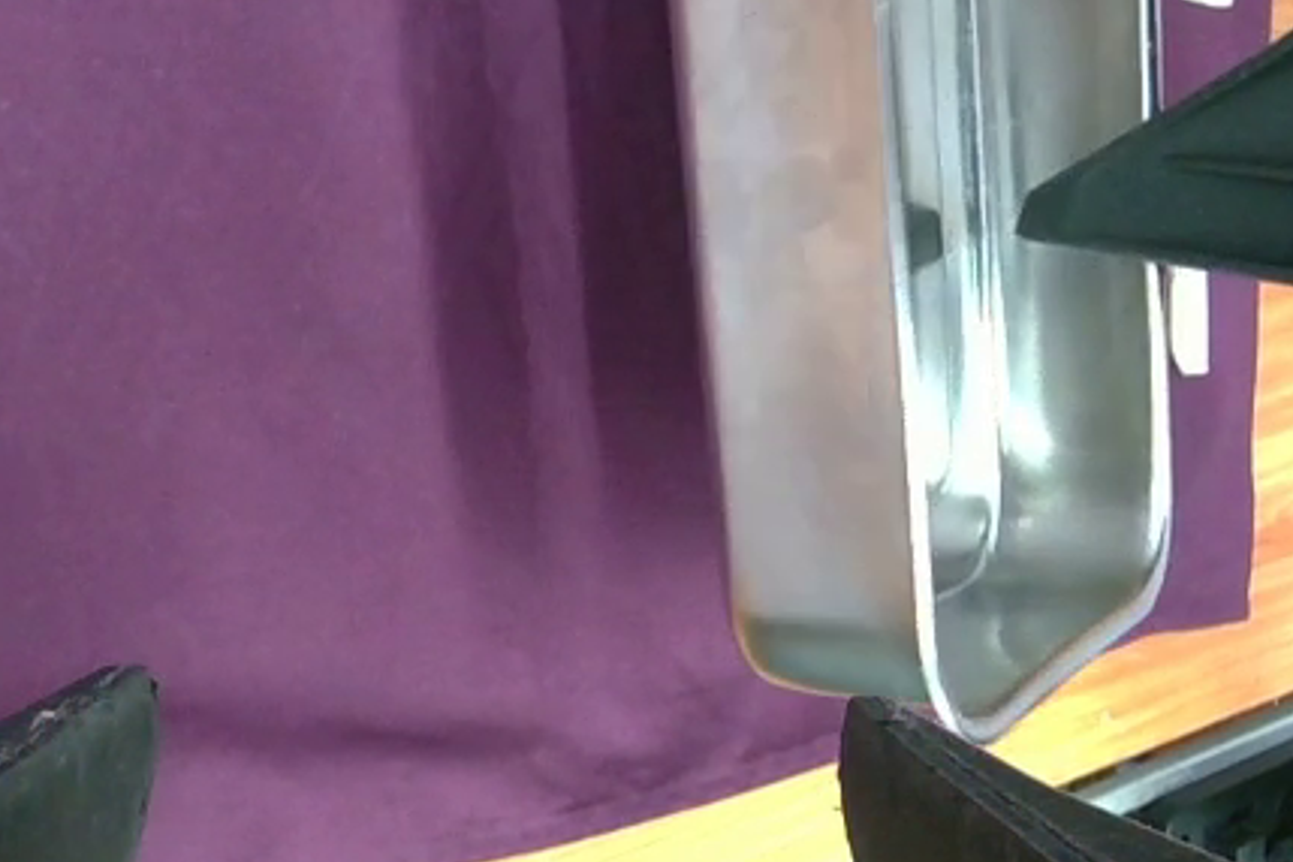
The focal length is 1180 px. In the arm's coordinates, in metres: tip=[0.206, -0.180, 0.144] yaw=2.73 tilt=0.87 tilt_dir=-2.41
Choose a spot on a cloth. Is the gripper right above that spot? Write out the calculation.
Cloth: pixel (94, 248)
Spot straight below the gripper: (242, 583)
Offset right in the image: about -0.031 m
Offset up in the image: about 0.071 m
Image right, in the arm's axes = (cos(yaw), sin(yaw)) = (cos(2.73), sin(2.73)) = (-0.916, 0.400)
Image up, in the arm's axes = (-sin(yaw), cos(yaw)) = (-0.400, -0.916)
Move = offset right * image right + offset up * image up = -0.031 * (-0.916, 0.400) + 0.071 * (-0.400, -0.916) = (0.000, -0.077) m
Target = tip + move = (0.206, -0.180) + (0.000, -0.077) = (0.206, -0.257) m
Distance to move = sqrt(0.000^2 + (-0.077)^2) = 0.077 m
Lined up (within 0.02 m)? 0.077 >= 0.02, so no
